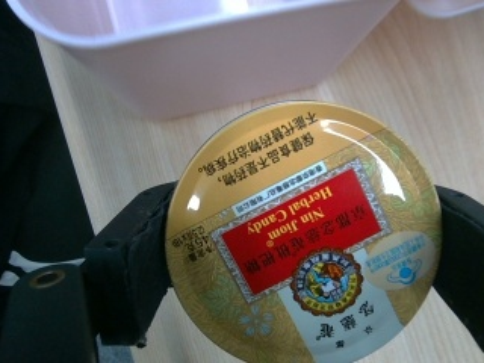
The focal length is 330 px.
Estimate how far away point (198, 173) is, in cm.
7.7
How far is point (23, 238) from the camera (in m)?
0.287
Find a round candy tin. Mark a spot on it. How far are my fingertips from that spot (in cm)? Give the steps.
Where the fingertips would meet: at (294, 200), depth ≈ 11.2 cm
Round candy tin: at (303, 241), depth ≈ 7.9 cm
Ahead = object depth - fingertip depth = 7.9 - 11.2 = -3.3 cm
Right of the fingertips ≈ -0.1 cm
Down from the fingertips ≈ 0.8 cm
Straight-line distance = √(ahead² + right² + down²) = √((-3.3)² + (-0.1)² + 0.8²) = 3.4 cm
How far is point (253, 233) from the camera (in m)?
0.078
